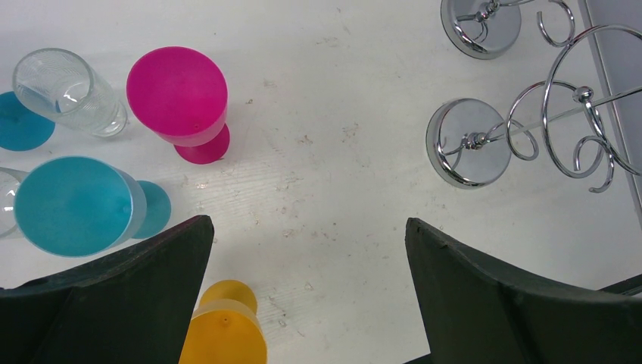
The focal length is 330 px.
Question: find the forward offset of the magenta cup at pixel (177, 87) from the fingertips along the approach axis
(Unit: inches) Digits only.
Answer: 6.5

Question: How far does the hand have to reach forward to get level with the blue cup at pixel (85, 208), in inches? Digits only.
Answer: 3.4

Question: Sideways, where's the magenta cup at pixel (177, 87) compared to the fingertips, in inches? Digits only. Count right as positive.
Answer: -4.8

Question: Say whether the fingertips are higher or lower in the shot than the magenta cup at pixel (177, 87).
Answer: lower

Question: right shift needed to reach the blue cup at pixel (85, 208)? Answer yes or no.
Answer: no

